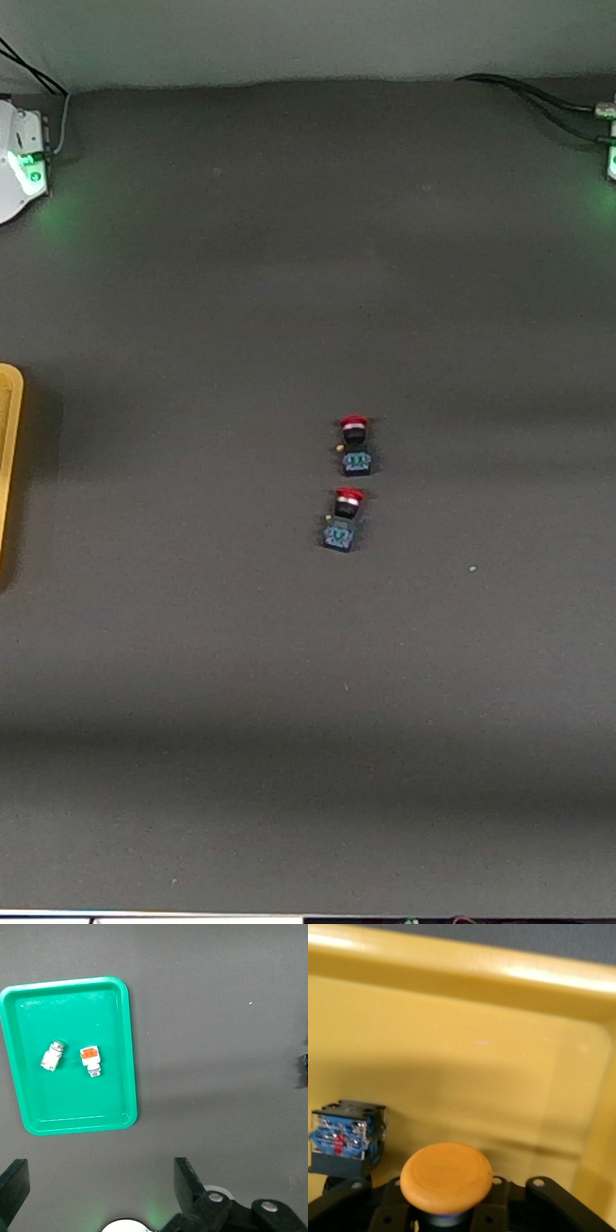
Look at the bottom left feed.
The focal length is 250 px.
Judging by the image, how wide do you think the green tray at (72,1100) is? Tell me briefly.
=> The green tray at (72,1100): about 26.4 cm.
